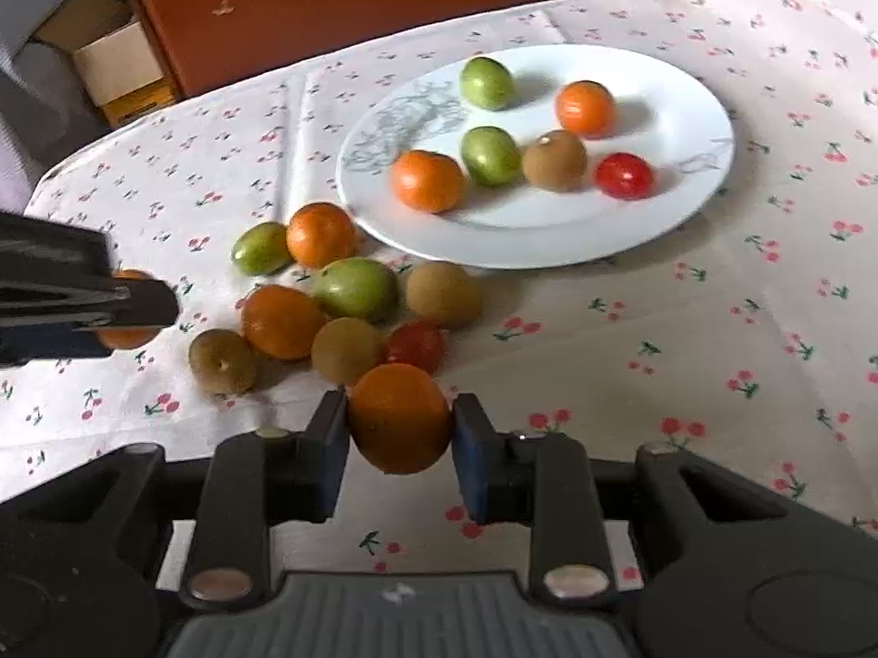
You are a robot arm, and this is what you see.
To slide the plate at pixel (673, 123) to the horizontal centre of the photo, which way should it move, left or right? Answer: left
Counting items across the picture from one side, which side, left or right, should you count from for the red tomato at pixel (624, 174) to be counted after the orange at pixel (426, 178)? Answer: left
